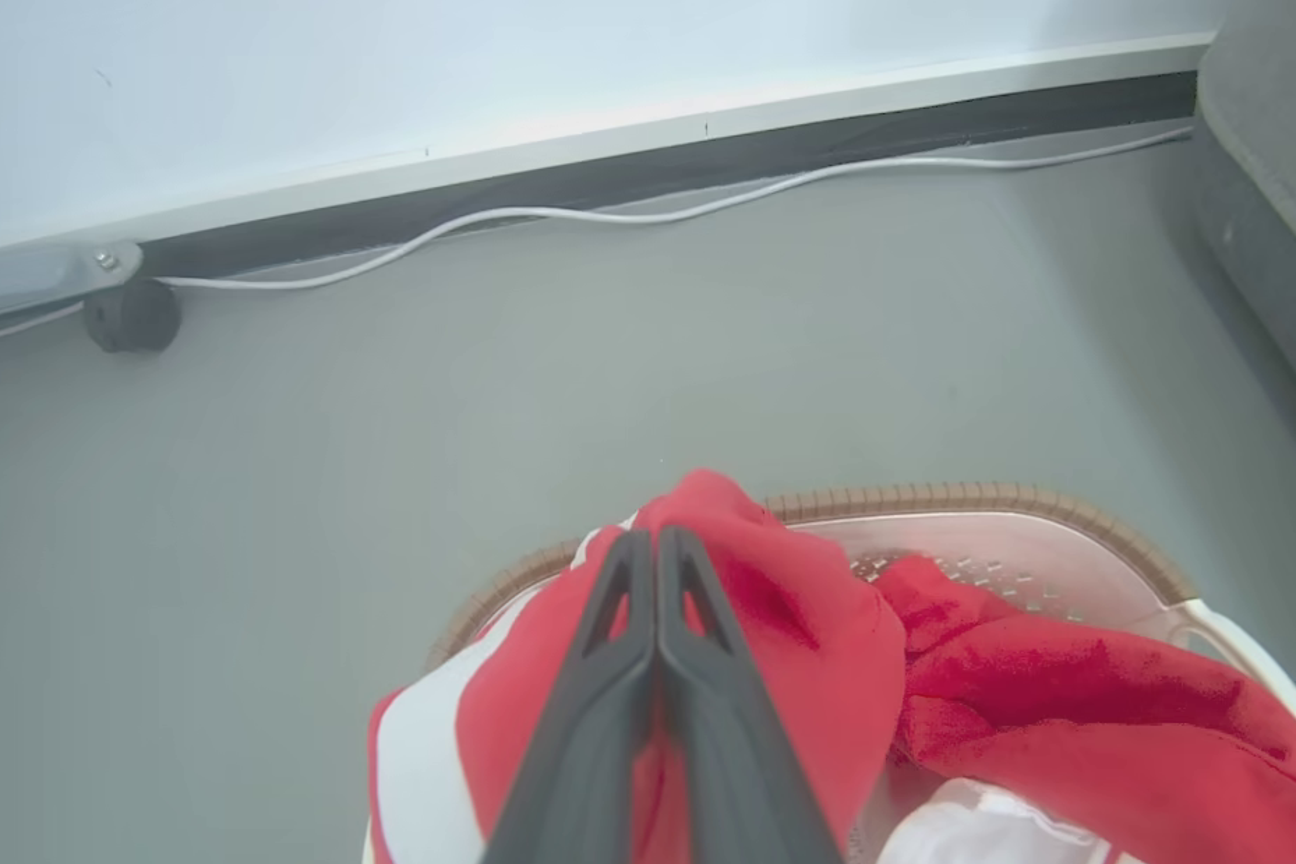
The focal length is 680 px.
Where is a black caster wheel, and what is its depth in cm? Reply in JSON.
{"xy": [134, 310], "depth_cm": 50.2}
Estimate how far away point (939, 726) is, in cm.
28.4
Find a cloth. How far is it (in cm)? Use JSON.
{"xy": [1065, 711], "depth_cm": 25.6}
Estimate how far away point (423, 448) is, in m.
0.474
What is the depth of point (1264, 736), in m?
0.195
